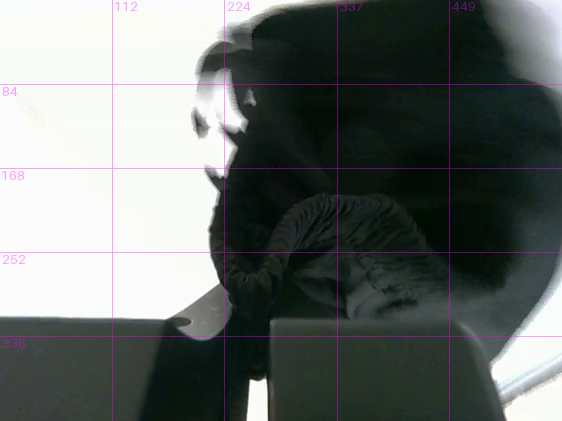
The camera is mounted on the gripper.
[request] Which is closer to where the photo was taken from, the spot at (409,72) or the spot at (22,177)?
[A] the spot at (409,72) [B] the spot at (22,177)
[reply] A
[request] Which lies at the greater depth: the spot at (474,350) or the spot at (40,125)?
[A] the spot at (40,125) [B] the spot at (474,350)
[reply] A
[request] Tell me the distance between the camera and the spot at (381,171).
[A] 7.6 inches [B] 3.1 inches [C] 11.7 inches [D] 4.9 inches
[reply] A
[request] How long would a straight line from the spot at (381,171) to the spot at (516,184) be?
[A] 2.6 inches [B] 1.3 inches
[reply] A
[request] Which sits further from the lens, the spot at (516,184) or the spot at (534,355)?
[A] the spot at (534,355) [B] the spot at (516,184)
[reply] A
